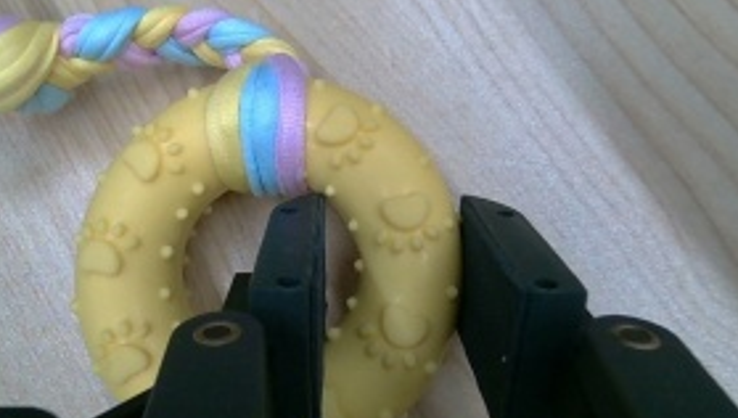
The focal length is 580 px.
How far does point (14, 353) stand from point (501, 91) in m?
0.114

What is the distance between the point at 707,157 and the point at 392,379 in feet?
0.271

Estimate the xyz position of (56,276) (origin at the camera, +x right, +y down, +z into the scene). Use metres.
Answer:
(-0.064, 0.014, 0.115)

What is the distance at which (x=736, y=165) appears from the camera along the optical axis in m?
0.120

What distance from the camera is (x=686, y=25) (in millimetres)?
126

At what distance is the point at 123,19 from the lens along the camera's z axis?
111 mm

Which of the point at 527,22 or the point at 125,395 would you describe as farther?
the point at 527,22

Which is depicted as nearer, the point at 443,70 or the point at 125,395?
the point at 125,395

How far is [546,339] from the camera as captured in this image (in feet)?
0.239

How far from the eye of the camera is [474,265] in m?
0.087

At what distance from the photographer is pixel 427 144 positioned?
0.121 m

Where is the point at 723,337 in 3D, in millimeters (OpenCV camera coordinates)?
(68, 25, 113)

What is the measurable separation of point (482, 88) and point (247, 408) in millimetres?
89

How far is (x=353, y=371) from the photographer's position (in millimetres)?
86

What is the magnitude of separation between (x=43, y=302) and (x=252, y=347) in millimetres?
73

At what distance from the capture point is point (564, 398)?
0.075m

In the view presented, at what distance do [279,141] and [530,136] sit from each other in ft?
0.175

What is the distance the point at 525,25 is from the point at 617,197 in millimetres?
42

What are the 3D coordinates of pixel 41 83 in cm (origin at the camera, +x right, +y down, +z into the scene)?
(-6.2, -2.4, 10.7)

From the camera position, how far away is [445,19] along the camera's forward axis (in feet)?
0.417

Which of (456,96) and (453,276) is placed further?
(456,96)
